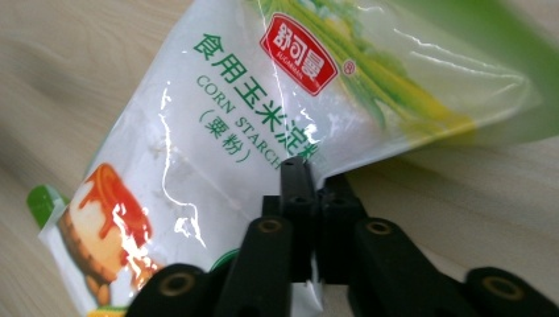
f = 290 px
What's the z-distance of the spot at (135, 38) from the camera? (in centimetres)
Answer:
18.7 cm or so.
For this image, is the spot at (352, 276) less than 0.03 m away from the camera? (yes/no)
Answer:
no
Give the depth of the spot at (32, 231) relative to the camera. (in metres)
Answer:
I'd estimate 0.195 m.
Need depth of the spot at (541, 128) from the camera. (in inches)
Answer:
That's 4.0 in.
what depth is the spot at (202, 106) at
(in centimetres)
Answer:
I'd say 9.1 cm.
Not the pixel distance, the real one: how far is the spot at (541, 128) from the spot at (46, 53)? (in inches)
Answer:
About 12.1 in apart.
